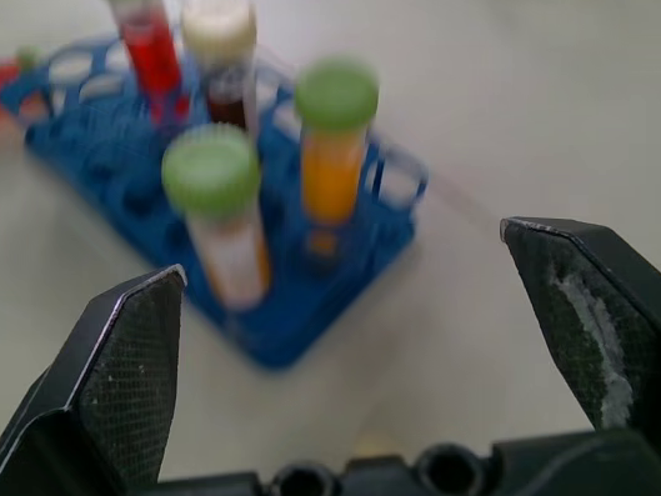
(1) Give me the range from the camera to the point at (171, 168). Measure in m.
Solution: 0.174 m.
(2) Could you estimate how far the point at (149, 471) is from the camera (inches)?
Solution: The point at (149, 471) sits about 2.8 in away.
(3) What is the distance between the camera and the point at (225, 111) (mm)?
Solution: I'd say 244 mm.
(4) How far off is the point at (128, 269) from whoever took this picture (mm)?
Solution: Maybe 271 mm.
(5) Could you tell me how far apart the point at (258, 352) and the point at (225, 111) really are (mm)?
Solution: The distance is about 121 mm.
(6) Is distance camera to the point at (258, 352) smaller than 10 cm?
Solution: no
